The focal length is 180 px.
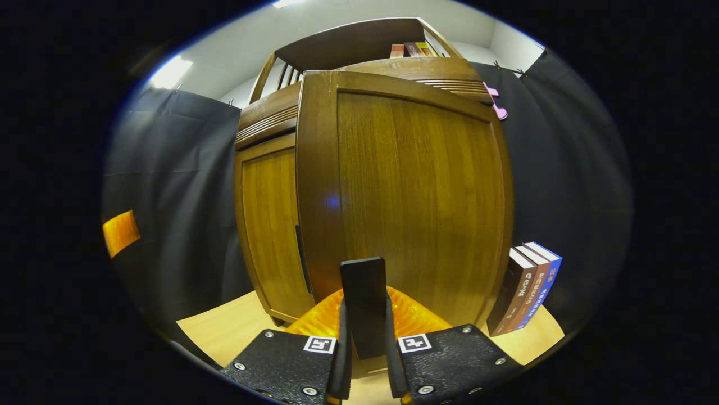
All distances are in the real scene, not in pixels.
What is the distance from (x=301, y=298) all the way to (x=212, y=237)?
2.962 feet

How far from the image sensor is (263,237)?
363 mm

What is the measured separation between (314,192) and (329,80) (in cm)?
13.7

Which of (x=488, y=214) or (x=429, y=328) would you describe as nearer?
(x=429, y=328)

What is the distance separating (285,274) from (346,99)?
39.5 cm

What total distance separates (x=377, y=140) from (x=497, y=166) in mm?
190

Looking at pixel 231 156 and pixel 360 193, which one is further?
pixel 231 156

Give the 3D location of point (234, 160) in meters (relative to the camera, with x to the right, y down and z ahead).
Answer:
(-0.330, -0.137, 0.369)

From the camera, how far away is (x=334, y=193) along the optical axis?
5.96 inches

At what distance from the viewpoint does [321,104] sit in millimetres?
145

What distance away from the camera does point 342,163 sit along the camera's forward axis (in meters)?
0.15

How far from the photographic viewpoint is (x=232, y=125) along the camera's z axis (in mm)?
988

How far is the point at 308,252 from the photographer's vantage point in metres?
0.15

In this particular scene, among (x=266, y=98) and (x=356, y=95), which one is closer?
(x=356, y=95)

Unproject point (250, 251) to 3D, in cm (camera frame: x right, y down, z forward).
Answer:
(-28.2, 12.7, 38.2)

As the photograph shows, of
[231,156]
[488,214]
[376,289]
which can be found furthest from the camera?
[231,156]

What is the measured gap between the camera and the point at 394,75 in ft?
0.80

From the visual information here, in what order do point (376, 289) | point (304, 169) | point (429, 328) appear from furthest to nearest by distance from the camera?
point (304, 169), point (376, 289), point (429, 328)

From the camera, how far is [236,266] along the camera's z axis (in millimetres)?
923

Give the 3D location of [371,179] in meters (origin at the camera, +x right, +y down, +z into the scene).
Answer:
(0.009, -0.028, 0.160)

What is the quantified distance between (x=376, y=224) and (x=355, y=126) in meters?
0.11

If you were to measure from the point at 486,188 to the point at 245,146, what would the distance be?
1.637 feet

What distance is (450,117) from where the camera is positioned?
0.17 metres
